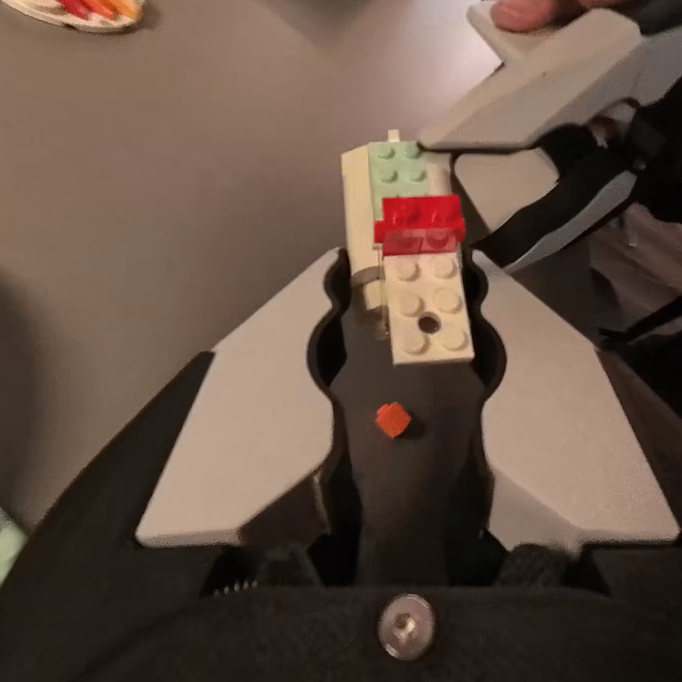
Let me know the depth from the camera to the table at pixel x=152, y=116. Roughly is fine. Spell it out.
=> twenty-one centimetres
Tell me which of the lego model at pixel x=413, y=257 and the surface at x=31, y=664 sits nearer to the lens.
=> the surface at x=31, y=664
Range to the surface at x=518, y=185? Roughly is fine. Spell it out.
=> eighteen centimetres
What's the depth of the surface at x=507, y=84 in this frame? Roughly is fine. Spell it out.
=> eleven centimetres
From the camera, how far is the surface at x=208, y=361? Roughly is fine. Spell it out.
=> ten centimetres
